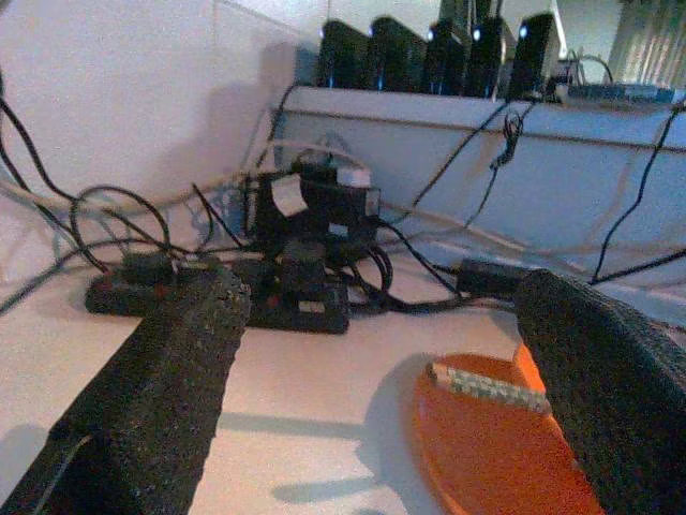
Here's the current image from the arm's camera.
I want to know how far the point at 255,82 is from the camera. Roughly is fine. 0.65 metres, roughly.
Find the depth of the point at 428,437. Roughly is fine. The depth is 0.27 metres.
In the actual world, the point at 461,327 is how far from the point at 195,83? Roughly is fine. They're about 0.45 metres apart.
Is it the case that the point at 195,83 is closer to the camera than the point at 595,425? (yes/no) no
